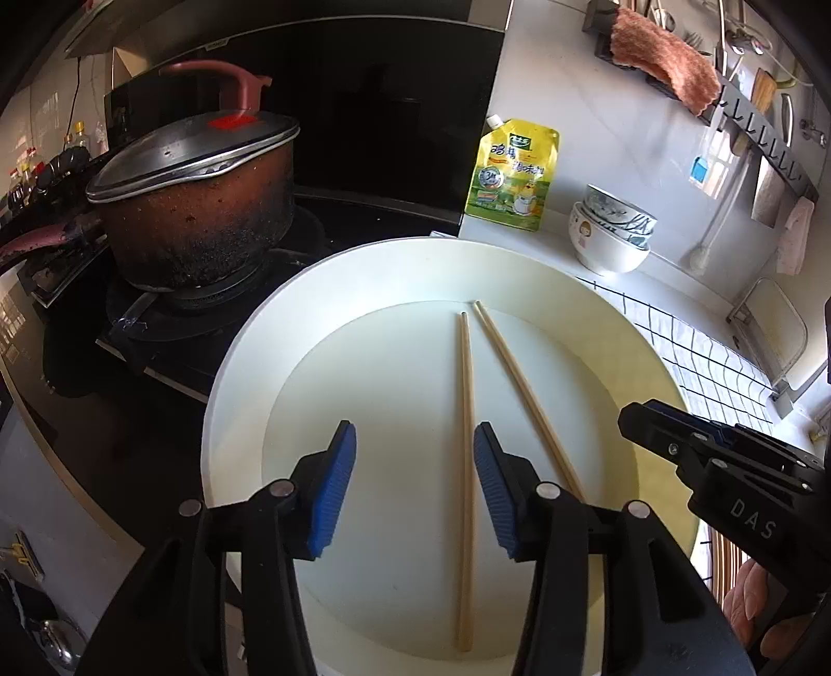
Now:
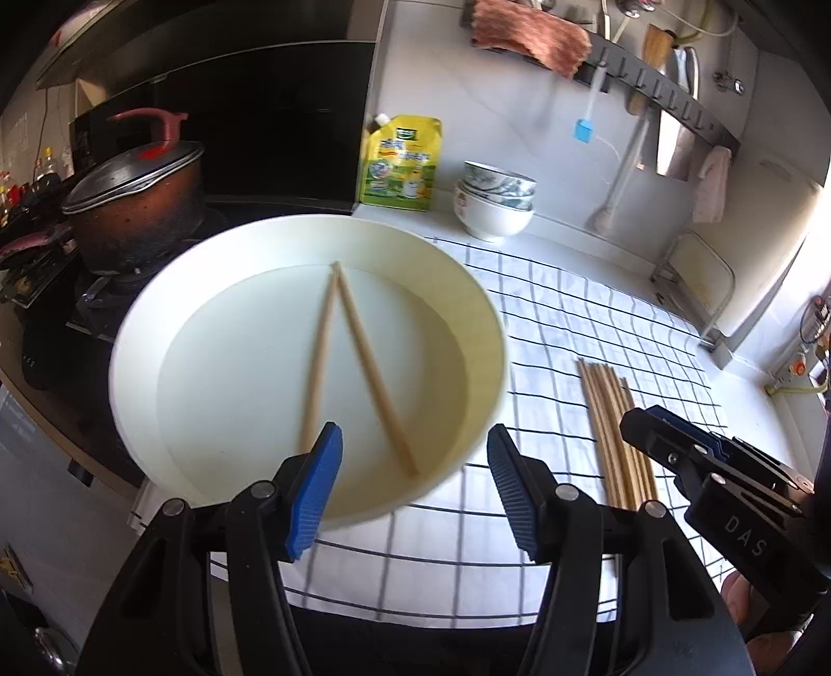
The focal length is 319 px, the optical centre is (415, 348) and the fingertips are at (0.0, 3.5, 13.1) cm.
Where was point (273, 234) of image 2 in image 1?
[408, 260]
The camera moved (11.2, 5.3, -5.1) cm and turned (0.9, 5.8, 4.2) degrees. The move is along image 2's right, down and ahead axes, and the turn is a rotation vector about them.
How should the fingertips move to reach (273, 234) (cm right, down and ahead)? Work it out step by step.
Match in image 1: (408, 260)
Lens distortion: too large to triangulate
Estimated depth ≈ 28.7 cm
Right of the camera ≈ -14.4 cm
Down from the camera ≈ -11.6 cm
Offset = (right, down, depth) - fingertips = (-14.4, -11.6, 28.7) - (0.0, 3.5, 13.1) = (-14.4, -15.1, 15.6) cm
Between the fingers? no
